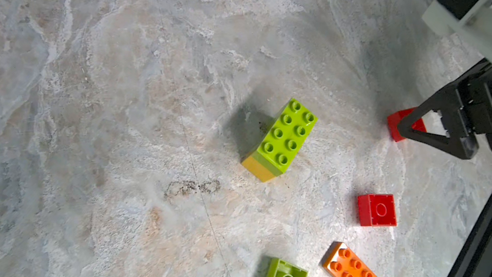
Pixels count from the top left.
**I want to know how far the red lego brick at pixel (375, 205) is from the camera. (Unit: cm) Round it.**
About 33 cm

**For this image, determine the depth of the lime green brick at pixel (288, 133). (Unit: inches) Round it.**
About 11 in

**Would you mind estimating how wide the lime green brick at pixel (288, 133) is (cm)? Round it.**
About 3 cm

